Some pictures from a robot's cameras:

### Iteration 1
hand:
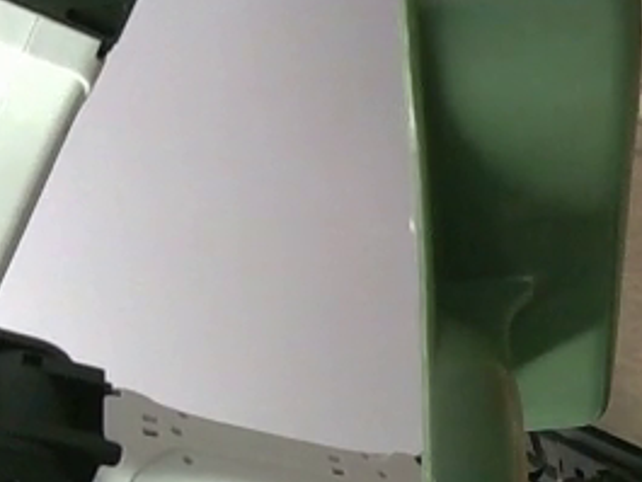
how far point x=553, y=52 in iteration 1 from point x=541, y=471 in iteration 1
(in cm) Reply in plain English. Around 66.5 centimetres.

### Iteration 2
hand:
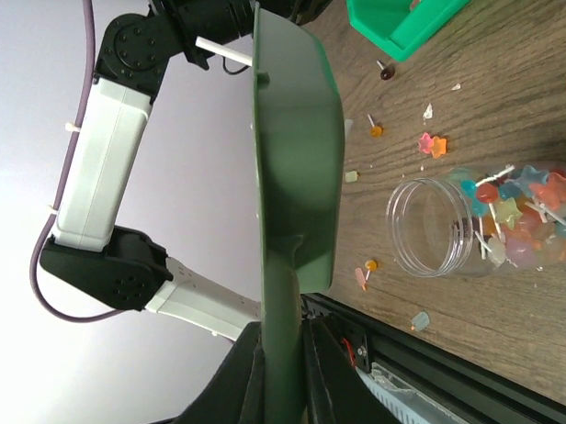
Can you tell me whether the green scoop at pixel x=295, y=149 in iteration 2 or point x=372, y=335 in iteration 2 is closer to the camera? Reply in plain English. I'd say the green scoop at pixel x=295, y=149 in iteration 2.
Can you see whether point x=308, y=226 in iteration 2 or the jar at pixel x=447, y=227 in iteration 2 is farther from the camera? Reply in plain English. The jar at pixel x=447, y=227 in iteration 2, by depth.
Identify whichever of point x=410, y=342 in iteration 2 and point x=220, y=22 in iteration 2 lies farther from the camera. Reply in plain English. The farther one is point x=410, y=342 in iteration 2.
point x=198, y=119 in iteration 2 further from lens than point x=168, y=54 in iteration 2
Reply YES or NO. YES
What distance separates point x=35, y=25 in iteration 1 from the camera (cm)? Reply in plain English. Around 36.2 centimetres.
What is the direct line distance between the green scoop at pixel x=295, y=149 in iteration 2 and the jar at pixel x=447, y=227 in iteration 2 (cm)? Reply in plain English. It comes to 15.0 centimetres.
